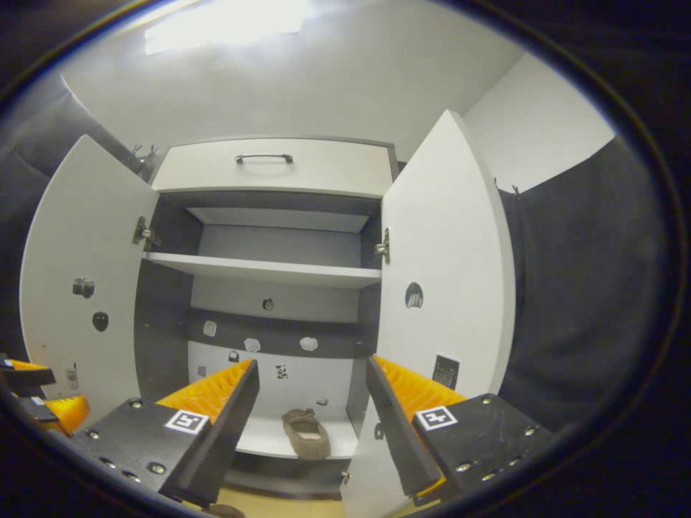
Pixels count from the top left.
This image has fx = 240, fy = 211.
Question: What distance separates point (312, 318) from the camera? Round it.
Answer: 24 in

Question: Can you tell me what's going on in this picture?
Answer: A wide-angle view shows a gripper with orange and black fingers in front of an open white and dark grey cabinet with a brown shoe inside.

Question: Quick one: point (481, 262) or point (337, 166), which is farther out from the camera?
Answer: Point (337, 166)

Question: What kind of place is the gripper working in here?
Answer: It is facing an open cabinet against a pale wall, with dark fabric hanging on the sides.

Question: For this image, determine the depth of point (418, 304). Round it.
Answer: 11 in

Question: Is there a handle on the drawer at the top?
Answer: Yes, the drawer has a dark handle on its front.

Question: I'd like the distance from the camera to the shoe at pixel (306, 433). Round it.
Answer: 15 in

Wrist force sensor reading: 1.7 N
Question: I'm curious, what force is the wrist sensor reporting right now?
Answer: The wrist sensor is reporting 1.7 N.

